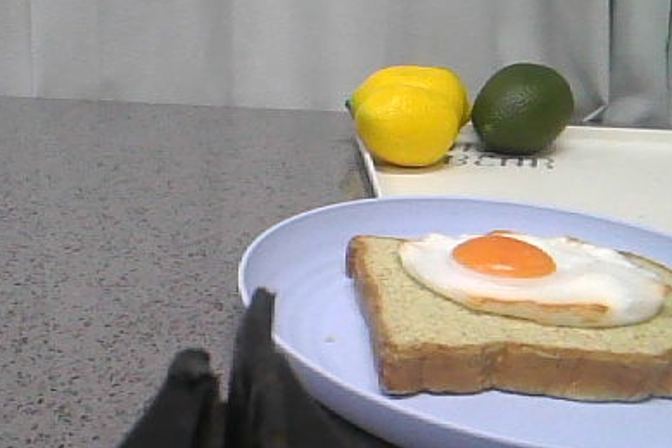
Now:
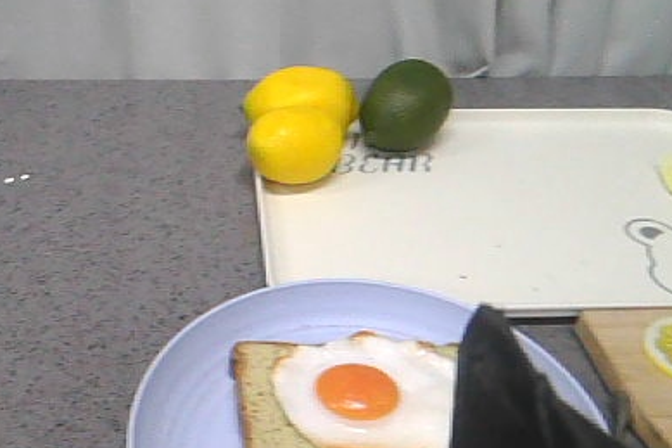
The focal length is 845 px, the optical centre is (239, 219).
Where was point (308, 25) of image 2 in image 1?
[413, 58]
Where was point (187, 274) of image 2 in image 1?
hidden
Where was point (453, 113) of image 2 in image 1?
[572, 129]
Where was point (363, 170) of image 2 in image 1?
[479, 164]
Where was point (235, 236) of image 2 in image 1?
[344, 195]
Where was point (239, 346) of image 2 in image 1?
[357, 238]
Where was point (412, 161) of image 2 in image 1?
[532, 161]
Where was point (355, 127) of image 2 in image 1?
[467, 131]
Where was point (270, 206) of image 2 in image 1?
[380, 177]
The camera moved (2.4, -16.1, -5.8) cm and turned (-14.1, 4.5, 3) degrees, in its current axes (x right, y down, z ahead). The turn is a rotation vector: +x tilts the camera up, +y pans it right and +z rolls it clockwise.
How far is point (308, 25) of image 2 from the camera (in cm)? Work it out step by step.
Match in image 1: (413, 58)
Lens distortion: small
Without the rotation = (413, 58) rotated by (14.1, -4.5, -3) degrees = (341, -177)
Shift in y = -177 - 25 = -202 px
Pixels from centre = -177 - 219 = -396 px
Depth = (focal length · move down - pixels from centre · move ahead) / shift = (845 · (-16.1) - (-396) · (-5.8)) / (-202) = (-13604.5 - 2296.8) / (-202) = -15901.3 / (-202) = 78.7 cm
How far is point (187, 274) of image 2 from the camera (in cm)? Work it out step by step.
Match in image 1: hidden, so can't triangulate
Estimated depth ≈ 54.5 cm
